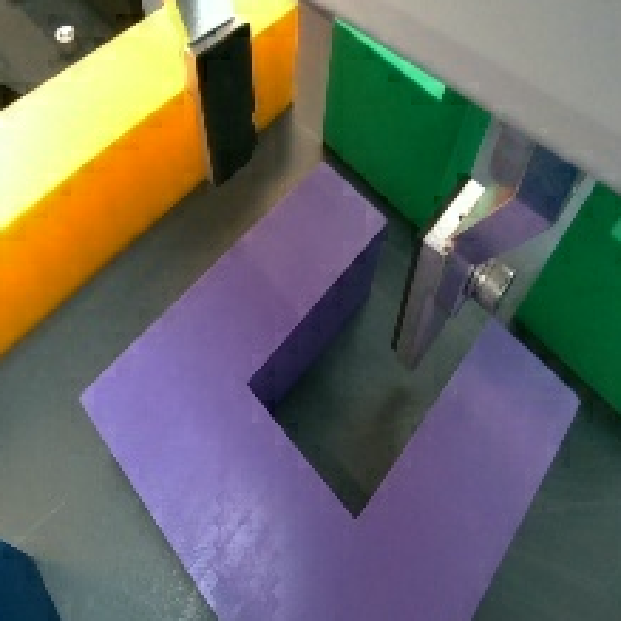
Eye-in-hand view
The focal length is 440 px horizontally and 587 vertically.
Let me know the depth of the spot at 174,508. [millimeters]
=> Its depth is about 106 millimeters.
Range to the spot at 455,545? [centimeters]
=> Around 10.9 centimeters.
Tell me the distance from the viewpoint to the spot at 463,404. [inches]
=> The depth is 4.9 inches.
